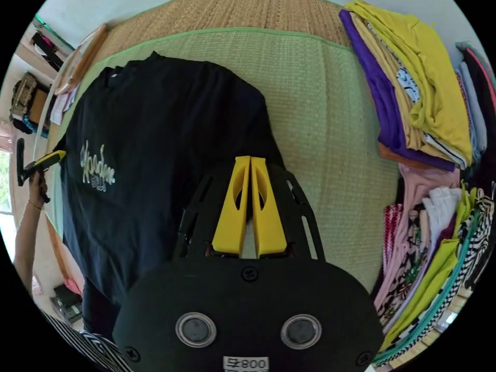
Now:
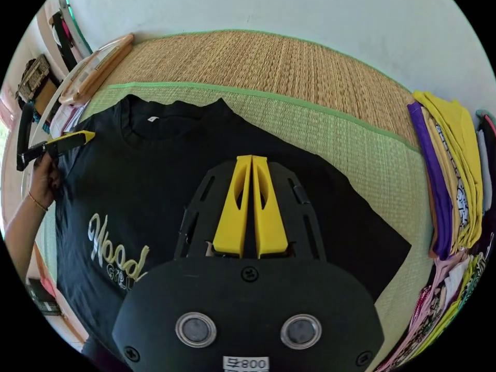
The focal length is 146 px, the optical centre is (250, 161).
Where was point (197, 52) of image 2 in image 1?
[151, 21]
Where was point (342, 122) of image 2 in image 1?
[240, 33]
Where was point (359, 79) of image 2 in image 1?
[277, 3]
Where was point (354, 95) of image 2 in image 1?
[262, 15]
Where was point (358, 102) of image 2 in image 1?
[265, 19]
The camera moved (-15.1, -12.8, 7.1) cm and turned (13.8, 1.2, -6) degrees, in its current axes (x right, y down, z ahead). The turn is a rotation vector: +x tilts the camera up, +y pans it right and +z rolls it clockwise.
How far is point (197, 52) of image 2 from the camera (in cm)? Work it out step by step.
In image 1: (151, 21)
Lens distortion: too large to triangulate
Depth ≈ 28.5 cm
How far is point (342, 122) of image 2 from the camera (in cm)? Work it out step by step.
In image 1: (240, 33)
Lens distortion: too large to triangulate
Depth ≈ 20.6 cm
